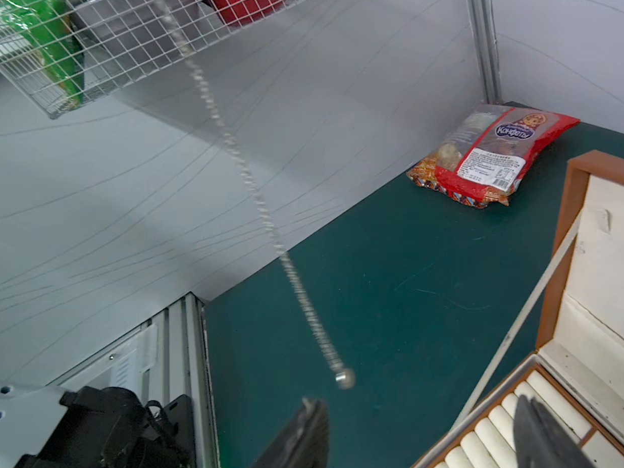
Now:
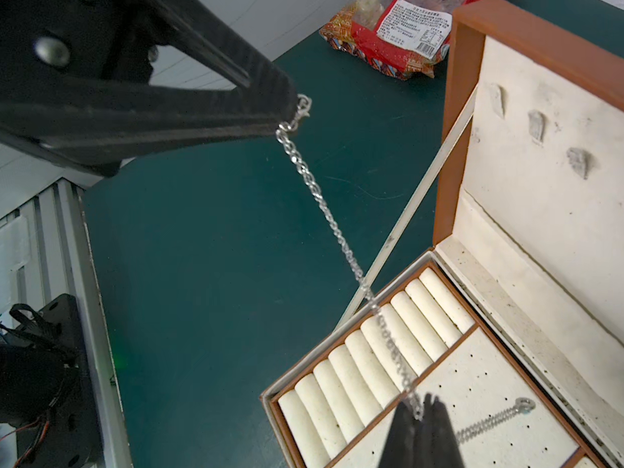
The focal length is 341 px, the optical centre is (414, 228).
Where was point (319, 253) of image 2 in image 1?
[414, 359]
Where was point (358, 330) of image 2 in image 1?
[472, 432]
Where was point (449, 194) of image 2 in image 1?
[554, 299]
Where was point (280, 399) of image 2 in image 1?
out of view
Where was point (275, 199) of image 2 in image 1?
[371, 310]
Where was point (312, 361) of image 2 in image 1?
[429, 462]
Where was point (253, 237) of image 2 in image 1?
[351, 344]
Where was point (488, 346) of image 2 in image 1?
[611, 451]
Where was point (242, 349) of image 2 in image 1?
[343, 455]
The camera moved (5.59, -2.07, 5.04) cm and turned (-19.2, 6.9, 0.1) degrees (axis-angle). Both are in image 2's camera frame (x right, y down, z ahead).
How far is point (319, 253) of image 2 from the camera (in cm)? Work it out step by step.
Match in image 1: (414, 359)
Lens distortion: small, but non-square pixels can throw off triangulation
Depth ≈ 38.0 cm
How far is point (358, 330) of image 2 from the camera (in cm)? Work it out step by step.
Match in image 1: (472, 432)
Lens distortion: small, but non-square pixels can throw off triangulation
Depth ≈ 26.6 cm
